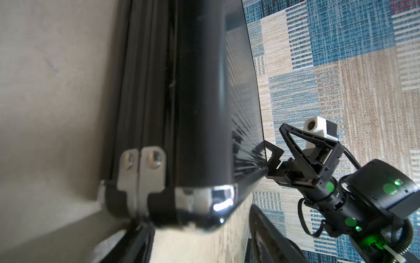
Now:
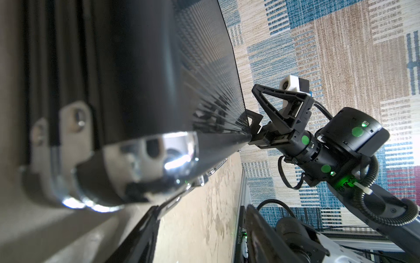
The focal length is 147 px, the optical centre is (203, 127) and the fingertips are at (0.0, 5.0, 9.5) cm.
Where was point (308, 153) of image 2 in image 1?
[332, 201]
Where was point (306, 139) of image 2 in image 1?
[331, 185]
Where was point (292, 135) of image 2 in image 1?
[317, 181]
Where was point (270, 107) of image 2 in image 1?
[297, 149]
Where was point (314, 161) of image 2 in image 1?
[338, 211]
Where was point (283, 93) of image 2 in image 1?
[311, 136]
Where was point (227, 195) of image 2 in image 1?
[237, 225]
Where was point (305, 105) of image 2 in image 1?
[335, 153]
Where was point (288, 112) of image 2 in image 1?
[315, 157]
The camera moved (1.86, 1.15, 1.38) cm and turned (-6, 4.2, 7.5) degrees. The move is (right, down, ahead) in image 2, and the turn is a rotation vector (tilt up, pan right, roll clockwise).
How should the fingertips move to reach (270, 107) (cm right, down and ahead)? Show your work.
Match in image 1: (297, 149)
Lens distortion: small, but non-square pixels can throw off triangulation
Depth by eye ~ 22.5 cm
Right of the camera ~ 10.3 cm
Down from the camera ~ -2.9 cm
Offset = (right, down, depth) - fingertips = (10.3, -2.9, 22.5) - (0.0, 5.0, 9.5) = (10.3, -7.9, 13.0) cm
If I closed now, would that point be between the fingertips? no
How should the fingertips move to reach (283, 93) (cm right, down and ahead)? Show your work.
Match in image 1: (311, 136)
Lens distortion: small, but non-square pixels can throw off triangulation
Depth by eye ~ 23.2 cm
Right of the camera ~ 12.6 cm
Down from the camera ~ -5.1 cm
Offset = (right, down, depth) - fingertips = (12.6, -5.1, 23.2) - (0.0, 5.0, 9.5) = (12.6, -10.1, 13.7) cm
If I closed now, would that point be between the fingertips? no
